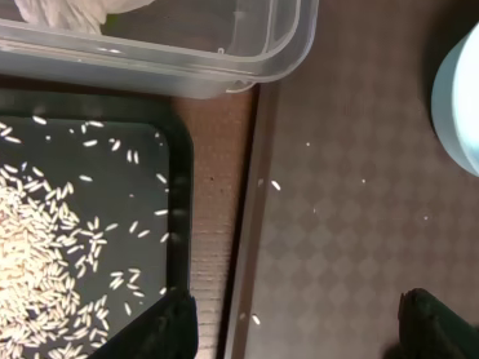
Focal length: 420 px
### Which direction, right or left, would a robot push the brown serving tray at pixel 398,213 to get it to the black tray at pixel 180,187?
left

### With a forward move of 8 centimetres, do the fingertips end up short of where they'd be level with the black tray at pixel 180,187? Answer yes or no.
yes

